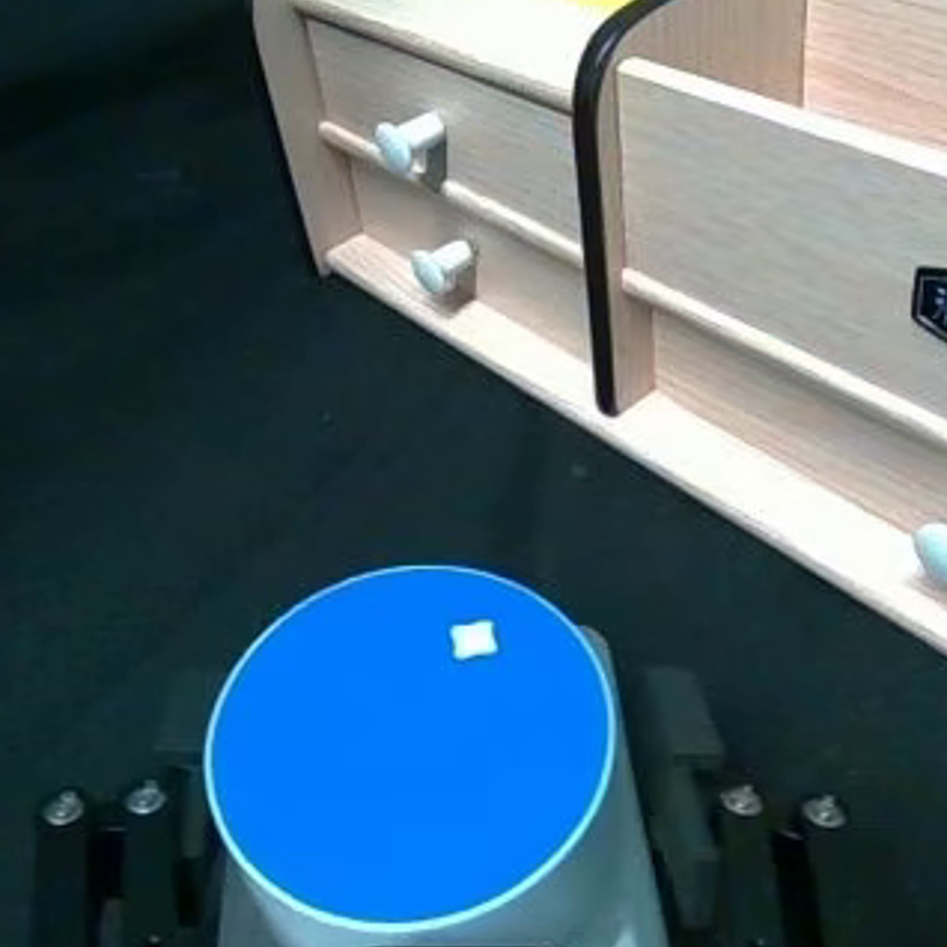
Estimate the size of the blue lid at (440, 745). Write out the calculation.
Actual size ≈ 4.7 cm
Edges: (206, 745), (611, 745)
Size in pixels = 611 − 206 = 405 px
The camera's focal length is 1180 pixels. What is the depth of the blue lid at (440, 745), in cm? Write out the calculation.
Depth = focal length × actual size / size in pixels = 1180 × 4.7 / 405 = 13.7 cm
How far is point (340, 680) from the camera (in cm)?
14.0
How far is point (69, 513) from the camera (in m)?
0.279
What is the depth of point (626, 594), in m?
0.232
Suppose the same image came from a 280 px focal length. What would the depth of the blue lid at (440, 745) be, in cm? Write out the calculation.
Depth = focal length × actual size / size in pixels = 280 × 4.7 / 405 = 3.2 cm
